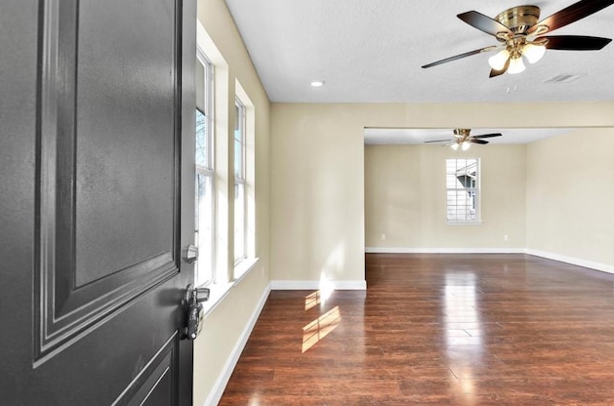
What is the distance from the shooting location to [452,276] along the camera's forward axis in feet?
17.1

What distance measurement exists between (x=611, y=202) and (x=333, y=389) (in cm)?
619

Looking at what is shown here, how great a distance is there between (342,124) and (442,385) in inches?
130

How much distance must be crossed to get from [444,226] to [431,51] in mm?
5519

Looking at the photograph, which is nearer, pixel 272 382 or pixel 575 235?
pixel 272 382

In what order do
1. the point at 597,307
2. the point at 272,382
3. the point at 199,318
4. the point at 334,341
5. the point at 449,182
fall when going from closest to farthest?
1. the point at 199,318
2. the point at 272,382
3. the point at 334,341
4. the point at 597,307
5. the point at 449,182

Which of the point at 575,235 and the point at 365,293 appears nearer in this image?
the point at 365,293

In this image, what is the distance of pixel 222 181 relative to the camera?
233 cm

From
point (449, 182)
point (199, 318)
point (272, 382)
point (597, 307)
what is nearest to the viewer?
point (199, 318)

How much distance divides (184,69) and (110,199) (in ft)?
1.53

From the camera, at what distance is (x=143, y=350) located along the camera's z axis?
651mm

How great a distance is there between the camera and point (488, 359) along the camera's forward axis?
250 centimetres

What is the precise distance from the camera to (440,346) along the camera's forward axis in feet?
8.87

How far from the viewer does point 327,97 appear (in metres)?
4.20

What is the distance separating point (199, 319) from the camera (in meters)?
0.90

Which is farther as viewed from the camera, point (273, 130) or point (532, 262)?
point (532, 262)

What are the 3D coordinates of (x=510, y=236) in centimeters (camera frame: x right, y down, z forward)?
(479, 79, 758)

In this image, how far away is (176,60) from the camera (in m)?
0.80

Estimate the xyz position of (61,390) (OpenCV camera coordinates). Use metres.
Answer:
(-0.33, 0.25, 0.43)

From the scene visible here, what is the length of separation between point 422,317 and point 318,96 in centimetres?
291

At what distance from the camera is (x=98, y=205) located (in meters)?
0.51

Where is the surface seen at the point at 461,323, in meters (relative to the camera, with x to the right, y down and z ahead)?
(1.54, 1.21, 3.22)

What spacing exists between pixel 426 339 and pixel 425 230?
16.8ft
